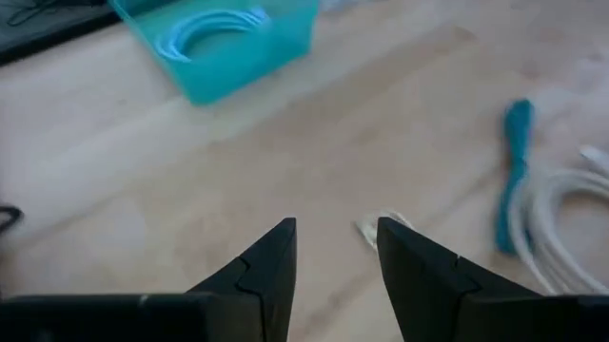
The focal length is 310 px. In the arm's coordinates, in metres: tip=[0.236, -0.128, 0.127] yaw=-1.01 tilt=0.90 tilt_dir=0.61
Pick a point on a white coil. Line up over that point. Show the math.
White coil: pixel (561, 214)
Where the gripper would land: (333, 298)
Error right in the picture ≈ 0.194 m
Error up in the picture ≈ 0.064 m
Picture right, in the arm's axes = (cos(yaw), sin(yaw)) = (cos(-1.01), sin(-1.01)) = (0.532, -0.847)
Picture up, in the arm's axes = (-sin(yaw), cos(yaw)) = (0.847, 0.532)
Move = error right × picture right + error up × picture up = 0.194 × (0.532, -0.847) + 0.064 × (0.847, 0.532) = (0.157, -0.130) m
Target = tip + move = (0.236, -0.128) + (0.157, -0.130) = (0.393, -0.258) m
Length of the move = √(0.157² + (-0.130)²) = 0.204 m
Lined up before the move (within 0.02 m)? 0.204 ≥ 0.02, so no
